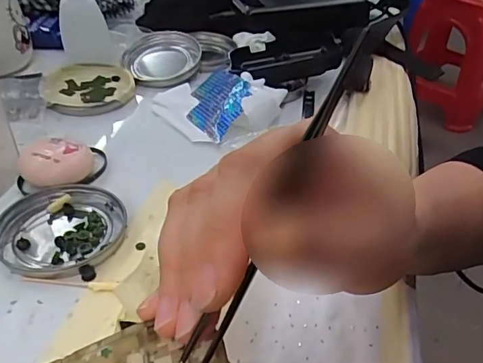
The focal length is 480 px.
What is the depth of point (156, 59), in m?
0.47
